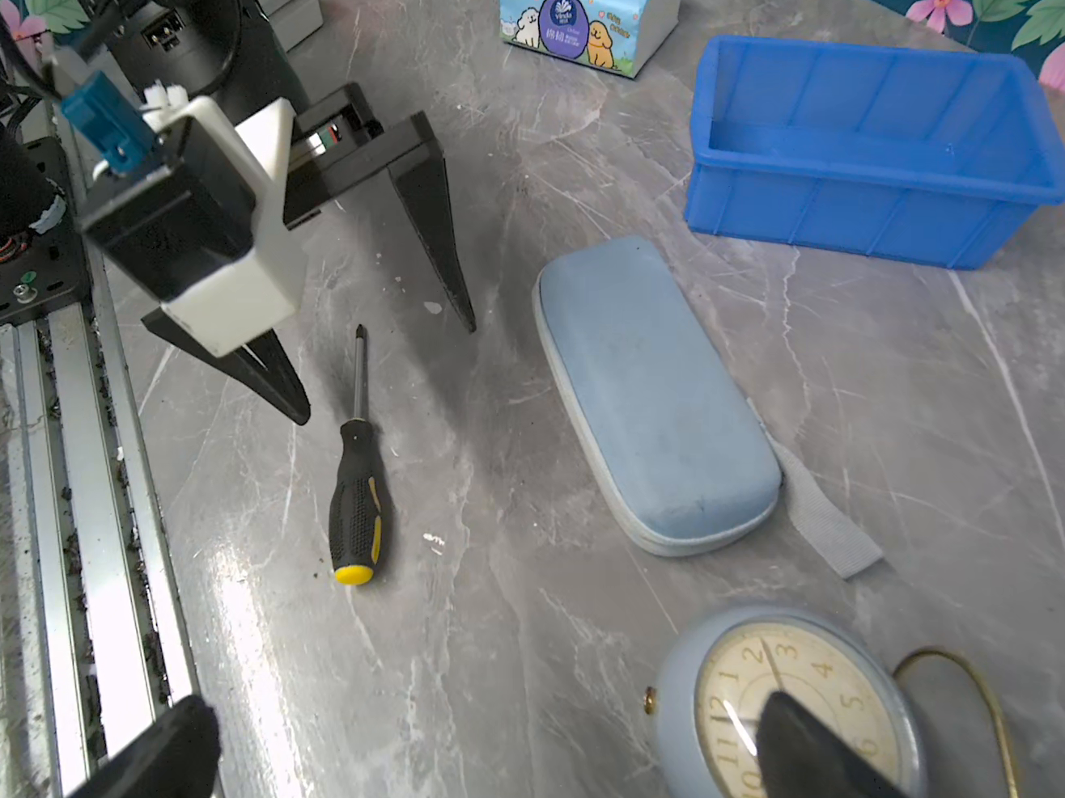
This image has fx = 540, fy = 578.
**Question:** Looking at this picture, how long is the pale blue case at (672, 437), in centimetres?
**Answer:** about 16.9 cm

**Question:** Wider than 6 cm? I mean the pale blue case at (672, 437).
**Answer:** yes

**Question:** how far between the pale blue case at (672, 437) and the bright blue bin at (937, 188)
Report lengths in centimetres.
**Answer:** about 21.4 cm

**Question:** What distance is the bright blue bin from the camera at, in centimetres?
**Answer:** about 30.3 cm

**Question:** depth from camera for the pale blue case at (672, 437)
Report lengths in centimetres.
**Answer:** about 25.6 cm

